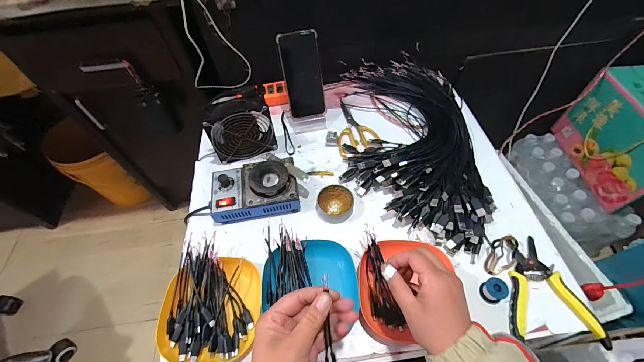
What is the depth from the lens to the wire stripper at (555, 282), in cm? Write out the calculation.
Opposite edges: (527, 240), (612, 347)
Physical span across the line of sight ~ 20.2 cm
Apparent span = sqrt((612 - 527)**2 + (347 - 240)**2) = 137 px
Focal length ~ 290 px
Distance from the camera = focal length * physical span / apparent span = 290 * 20.2 / 137 = 42.8 cm
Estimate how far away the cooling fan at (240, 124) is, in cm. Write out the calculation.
Opposite edges: (226, 91), (244, 159)
Physical span across the line of sight ~ 13.8 cm
Apparent span = sqrt((244 - 226)**2 + (159 - 91)**2) = 70 px
Distance from the camera = focal length * physical span / apparent span = 290 * 13.8 / 70 = 57.2 cm
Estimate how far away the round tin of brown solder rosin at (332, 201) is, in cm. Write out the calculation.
Opposite edges: (334, 184), (334, 223)
Physical span across the line of sight ~ 7.0 cm
Apparent span = 223 - 184 = 39 px
Distance from the camera = focal length * physical span / apparent span = 290 * 7.0 / 39 = 52.1 cm
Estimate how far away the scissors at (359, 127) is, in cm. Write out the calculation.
Opposite edges: (340, 98), (379, 139)
Physical span across the line of sight ~ 12.5 cm
Apparent span = sqrt((379 - 340)**2 + (139 - 98)**2) = 57 px
Distance from the camera = focal length * physical span / apparent span = 290 * 12.5 / 57 = 63.6 cm
